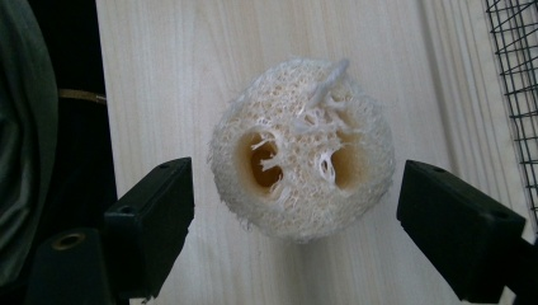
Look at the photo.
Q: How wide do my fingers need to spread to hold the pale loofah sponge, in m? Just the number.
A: 0.060
